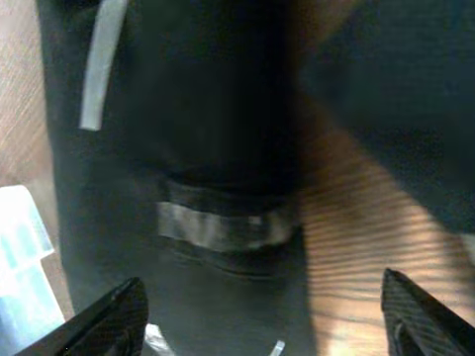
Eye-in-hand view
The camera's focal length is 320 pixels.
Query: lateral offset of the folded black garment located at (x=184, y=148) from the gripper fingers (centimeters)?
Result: 2.1 centimeters left
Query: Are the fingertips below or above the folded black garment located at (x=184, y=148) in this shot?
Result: below
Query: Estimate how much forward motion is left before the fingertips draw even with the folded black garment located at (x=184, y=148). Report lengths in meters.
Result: roughly 0.026 meters
